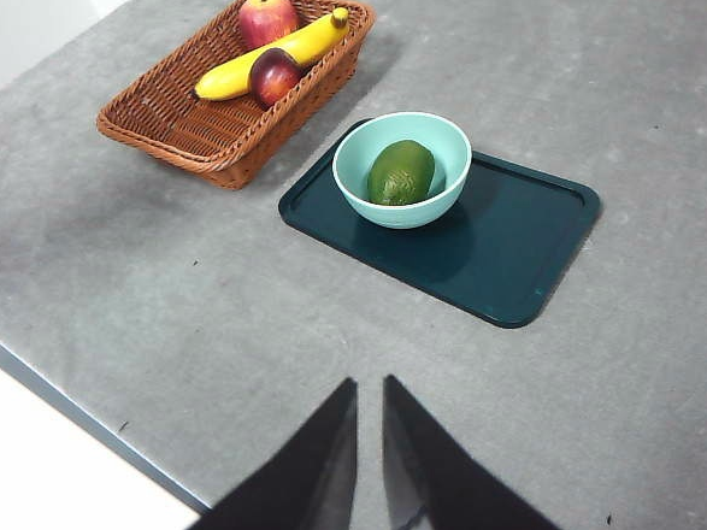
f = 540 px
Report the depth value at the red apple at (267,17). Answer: ~62.8 cm
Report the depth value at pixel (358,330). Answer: ~43.8 cm
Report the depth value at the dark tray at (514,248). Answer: ~45.8 cm
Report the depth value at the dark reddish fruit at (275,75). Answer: ~56.7 cm
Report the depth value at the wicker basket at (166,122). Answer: ~62.6 cm
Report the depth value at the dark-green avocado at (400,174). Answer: ~46.6 cm
